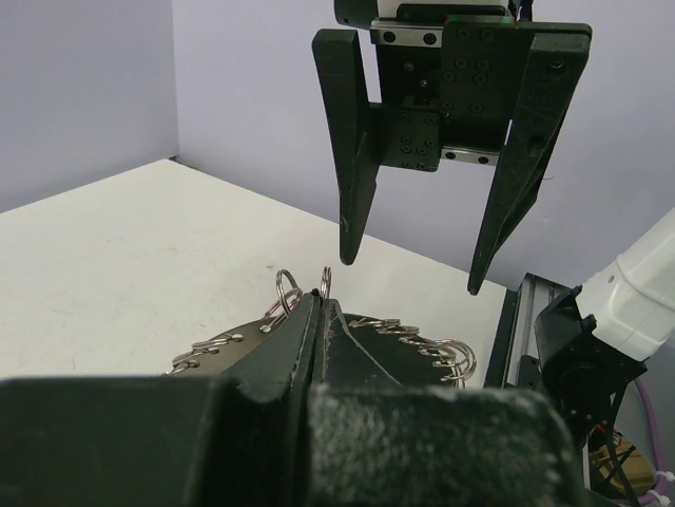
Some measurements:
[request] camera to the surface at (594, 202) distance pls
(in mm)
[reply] 583 mm
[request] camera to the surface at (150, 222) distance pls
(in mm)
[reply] 647 mm
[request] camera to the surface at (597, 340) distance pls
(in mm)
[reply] 332 mm
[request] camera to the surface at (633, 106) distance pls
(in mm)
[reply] 515 mm
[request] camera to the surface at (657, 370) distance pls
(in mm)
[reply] 539 mm
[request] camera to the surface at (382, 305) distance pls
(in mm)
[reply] 562 mm
